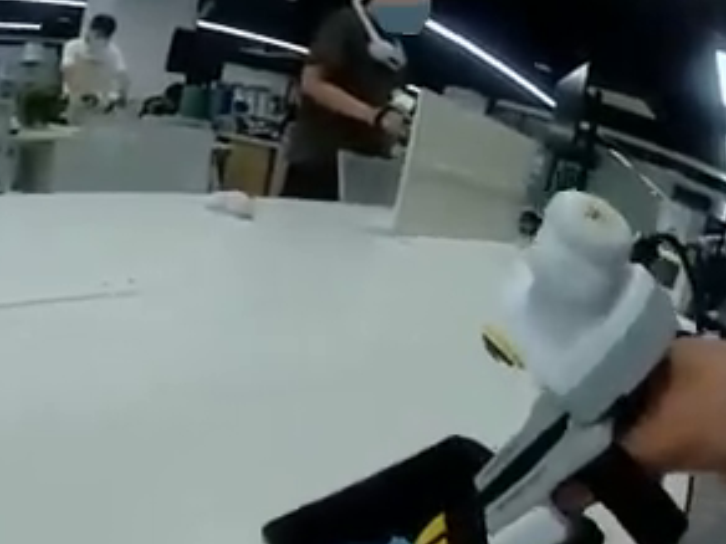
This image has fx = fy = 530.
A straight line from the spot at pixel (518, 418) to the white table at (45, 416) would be 18.8 inches long.
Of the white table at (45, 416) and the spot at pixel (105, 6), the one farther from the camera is the spot at pixel (105, 6).
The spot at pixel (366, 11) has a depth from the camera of 74.2 inches.
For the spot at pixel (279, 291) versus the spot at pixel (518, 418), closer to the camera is the spot at pixel (518, 418).
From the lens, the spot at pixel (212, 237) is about 40.0 inches away.
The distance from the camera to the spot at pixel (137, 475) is 11.9 inches.
